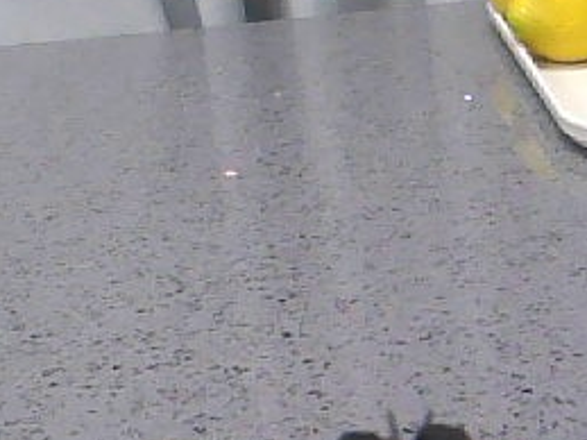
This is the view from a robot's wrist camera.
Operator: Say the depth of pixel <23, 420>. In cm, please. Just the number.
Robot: 29.9
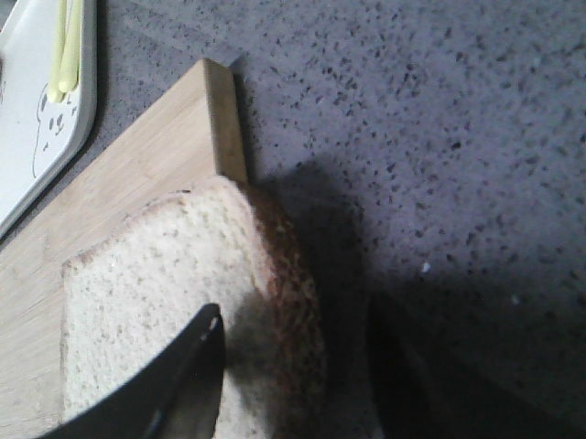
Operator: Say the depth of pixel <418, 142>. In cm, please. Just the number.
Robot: 13.6
